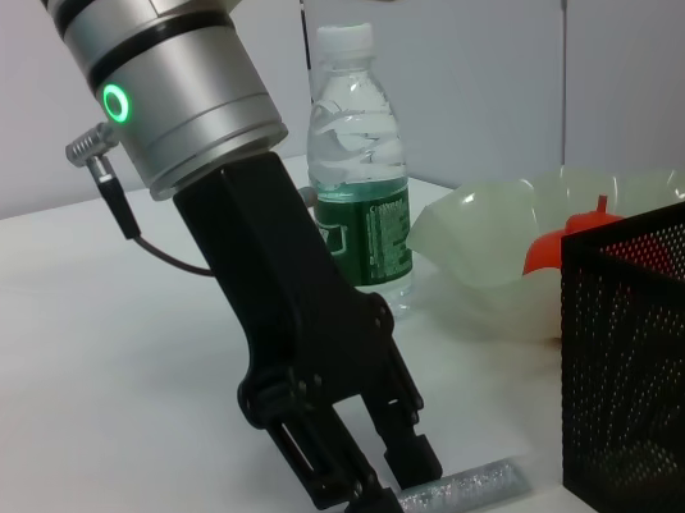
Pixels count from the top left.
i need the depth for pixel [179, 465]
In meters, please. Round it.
0.36 m
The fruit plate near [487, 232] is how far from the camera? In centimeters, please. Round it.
54 cm
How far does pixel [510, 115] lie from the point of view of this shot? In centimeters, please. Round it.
66 cm
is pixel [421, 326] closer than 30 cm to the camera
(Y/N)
N
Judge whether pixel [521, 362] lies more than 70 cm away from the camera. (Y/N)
N
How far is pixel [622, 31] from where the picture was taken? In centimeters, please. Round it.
54 cm
